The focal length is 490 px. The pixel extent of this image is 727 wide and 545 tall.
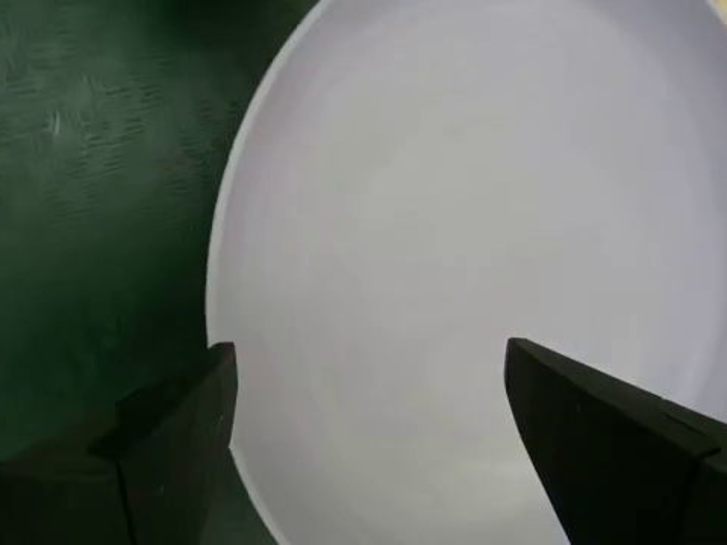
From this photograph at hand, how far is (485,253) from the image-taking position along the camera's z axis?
0.655ft

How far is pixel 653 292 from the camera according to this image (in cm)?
23.8

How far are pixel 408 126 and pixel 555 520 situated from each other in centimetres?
17.1

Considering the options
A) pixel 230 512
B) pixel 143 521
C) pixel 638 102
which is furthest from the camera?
pixel 638 102

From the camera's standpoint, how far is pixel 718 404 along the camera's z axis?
237 mm

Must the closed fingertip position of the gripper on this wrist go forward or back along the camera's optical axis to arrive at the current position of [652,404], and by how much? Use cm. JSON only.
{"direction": "back", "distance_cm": 3.3}

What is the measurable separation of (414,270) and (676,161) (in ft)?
0.46

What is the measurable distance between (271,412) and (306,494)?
0.03 m

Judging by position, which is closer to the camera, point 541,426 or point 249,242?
point 541,426

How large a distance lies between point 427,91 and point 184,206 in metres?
0.10

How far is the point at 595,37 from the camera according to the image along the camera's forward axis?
0.21 m

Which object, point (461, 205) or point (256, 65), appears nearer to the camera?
point (256, 65)

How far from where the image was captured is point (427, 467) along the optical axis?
19.1 cm

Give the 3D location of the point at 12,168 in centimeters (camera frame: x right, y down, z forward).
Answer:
(-10.3, -3.1, 13.6)

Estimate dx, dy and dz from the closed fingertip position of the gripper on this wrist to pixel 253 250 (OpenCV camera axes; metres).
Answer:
(-0.036, -0.027, 0.040)

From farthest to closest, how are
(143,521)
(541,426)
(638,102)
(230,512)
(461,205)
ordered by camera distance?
(638,102) > (461,205) > (230,512) > (541,426) > (143,521)

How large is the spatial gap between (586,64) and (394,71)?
0.299ft

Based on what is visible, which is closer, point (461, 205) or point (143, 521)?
point (143, 521)

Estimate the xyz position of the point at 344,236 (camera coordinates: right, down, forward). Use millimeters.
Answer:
(-7, -12, 173)

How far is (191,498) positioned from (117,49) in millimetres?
135

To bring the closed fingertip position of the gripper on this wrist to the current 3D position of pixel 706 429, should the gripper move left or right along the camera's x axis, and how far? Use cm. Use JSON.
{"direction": "right", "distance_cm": 4.5}

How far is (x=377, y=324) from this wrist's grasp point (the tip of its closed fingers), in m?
0.07

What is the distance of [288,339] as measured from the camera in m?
0.16

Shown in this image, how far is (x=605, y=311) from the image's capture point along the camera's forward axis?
22.7 centimetres

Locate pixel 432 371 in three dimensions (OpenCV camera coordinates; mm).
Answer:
(26, 39, 192)

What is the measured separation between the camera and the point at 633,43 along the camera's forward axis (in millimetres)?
214

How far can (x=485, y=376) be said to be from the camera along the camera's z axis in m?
0.20
